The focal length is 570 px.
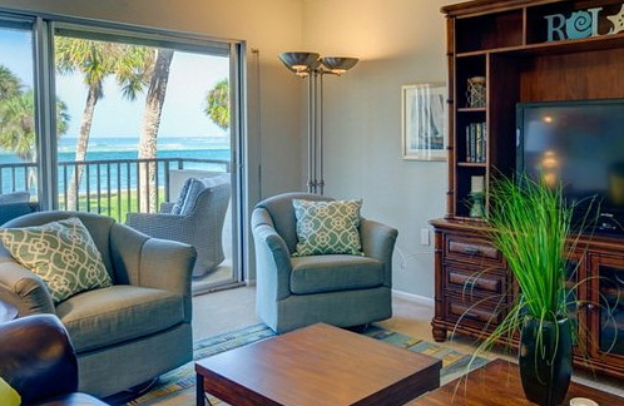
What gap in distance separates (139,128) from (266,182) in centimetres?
117

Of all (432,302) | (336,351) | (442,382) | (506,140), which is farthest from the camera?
(432,302)

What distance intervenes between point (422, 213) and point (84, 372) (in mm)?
2615

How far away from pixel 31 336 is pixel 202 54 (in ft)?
10.5

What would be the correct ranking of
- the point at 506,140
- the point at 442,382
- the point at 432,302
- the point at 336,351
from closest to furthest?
the point at 336,351, the point at 442,382, the point at 506,140, the point at 432,302

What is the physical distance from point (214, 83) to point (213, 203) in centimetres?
101

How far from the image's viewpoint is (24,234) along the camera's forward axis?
2940 mm

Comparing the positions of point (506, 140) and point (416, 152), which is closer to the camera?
point (506, 140)

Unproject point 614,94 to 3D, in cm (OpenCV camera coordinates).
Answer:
(177, -63, 321)

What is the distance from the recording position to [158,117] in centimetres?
454

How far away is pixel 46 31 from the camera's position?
379cm

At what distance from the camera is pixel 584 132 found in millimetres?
3103

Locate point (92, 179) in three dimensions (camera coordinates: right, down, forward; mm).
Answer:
(-1598, -178, 4282)

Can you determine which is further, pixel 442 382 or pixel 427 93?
pixel 427 93

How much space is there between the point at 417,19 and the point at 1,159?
3027 millimetres

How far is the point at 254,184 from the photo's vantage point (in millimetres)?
4995

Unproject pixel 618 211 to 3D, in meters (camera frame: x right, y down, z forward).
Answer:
(1.67, 0.04, 3.03)

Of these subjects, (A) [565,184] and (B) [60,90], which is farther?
(B) [60,90]

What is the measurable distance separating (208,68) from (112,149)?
3.45ft

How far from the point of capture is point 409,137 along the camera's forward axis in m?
4.40

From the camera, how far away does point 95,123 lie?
4.19 metres

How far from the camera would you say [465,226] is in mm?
3484

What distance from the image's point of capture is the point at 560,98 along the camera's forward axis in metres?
3.44
